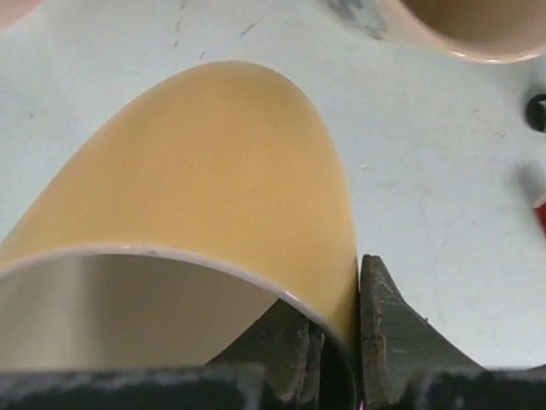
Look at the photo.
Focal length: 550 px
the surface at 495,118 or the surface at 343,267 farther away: surface at 495,118
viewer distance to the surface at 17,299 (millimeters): 126
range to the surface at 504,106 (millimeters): 312
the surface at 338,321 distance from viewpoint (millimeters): 97
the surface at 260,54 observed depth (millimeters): 293
